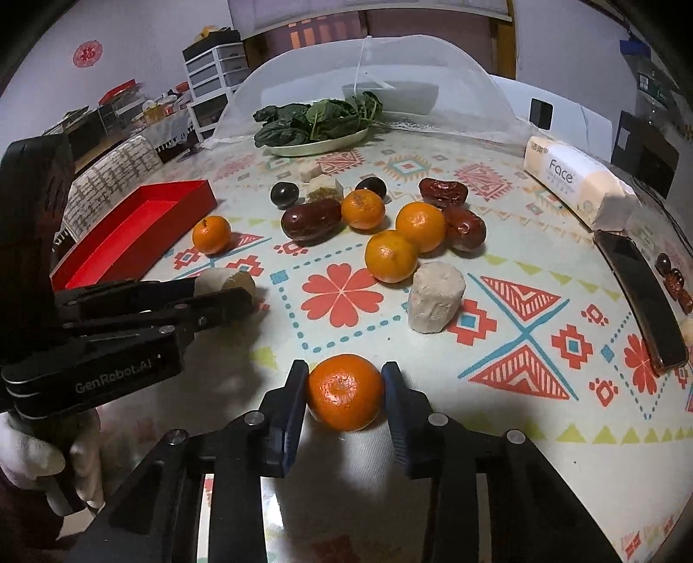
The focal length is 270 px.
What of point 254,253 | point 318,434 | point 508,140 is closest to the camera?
point 318,434

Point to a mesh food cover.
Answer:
(368, 82)

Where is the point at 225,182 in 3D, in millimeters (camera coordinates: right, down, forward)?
(-169, -168, 330)

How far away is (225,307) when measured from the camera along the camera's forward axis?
0.134 m

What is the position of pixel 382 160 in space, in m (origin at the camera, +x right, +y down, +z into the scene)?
(0.050, -0.173, 0.299)

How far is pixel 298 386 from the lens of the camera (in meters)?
0.098

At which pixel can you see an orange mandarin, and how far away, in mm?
[345, 392], 101 mm

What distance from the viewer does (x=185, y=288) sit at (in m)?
0.153

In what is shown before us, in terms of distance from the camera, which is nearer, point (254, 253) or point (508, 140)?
point (254, 253)

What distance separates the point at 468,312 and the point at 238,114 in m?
0.632

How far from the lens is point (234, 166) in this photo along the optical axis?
371 mm

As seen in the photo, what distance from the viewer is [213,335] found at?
6.36 inches

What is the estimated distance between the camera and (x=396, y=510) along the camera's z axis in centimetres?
8.8

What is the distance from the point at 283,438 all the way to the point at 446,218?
17.0 cm

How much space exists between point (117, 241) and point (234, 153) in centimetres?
26.9

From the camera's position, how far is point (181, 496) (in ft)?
0.145

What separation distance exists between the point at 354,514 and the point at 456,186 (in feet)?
0.785

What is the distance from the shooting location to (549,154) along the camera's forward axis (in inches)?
8.02

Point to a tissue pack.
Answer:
[578, 182]

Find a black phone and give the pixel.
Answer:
(640,282)

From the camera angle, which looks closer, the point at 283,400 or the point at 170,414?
the point at 283,400
